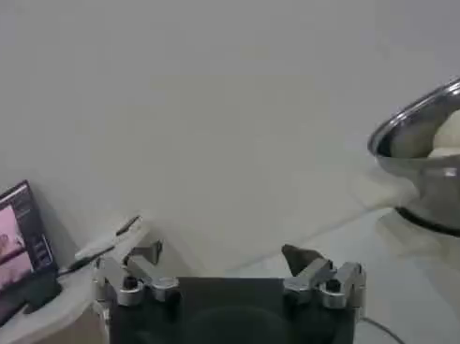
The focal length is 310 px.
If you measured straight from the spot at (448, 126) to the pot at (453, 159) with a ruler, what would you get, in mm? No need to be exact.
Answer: 173 mm.
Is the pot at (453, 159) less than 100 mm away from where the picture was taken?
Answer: No.
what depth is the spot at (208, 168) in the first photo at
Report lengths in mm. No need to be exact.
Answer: 707 mm.
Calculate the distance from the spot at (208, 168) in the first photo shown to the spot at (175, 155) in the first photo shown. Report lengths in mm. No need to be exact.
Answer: 82 mm.
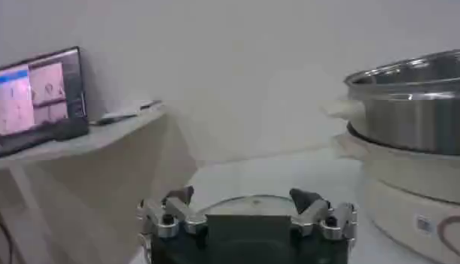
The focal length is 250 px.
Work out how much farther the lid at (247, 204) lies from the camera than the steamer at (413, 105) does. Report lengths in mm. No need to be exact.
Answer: 279 mm.
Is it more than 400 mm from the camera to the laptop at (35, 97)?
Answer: Yes.
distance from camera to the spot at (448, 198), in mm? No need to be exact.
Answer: 263 mm.
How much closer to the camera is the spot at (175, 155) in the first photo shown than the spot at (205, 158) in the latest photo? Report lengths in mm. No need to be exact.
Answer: 112 mm.
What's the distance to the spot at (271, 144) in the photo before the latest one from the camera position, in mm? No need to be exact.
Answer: 678 mm.
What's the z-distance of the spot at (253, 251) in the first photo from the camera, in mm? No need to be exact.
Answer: 747 mm.
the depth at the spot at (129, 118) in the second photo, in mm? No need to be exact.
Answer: 688 mm.
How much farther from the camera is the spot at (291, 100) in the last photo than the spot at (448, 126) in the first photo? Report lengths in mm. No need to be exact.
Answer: 327 mm.
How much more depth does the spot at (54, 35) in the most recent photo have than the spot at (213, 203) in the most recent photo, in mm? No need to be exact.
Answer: 216 mm.
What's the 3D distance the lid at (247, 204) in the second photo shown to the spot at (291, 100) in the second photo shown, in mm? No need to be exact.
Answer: 334 mm.
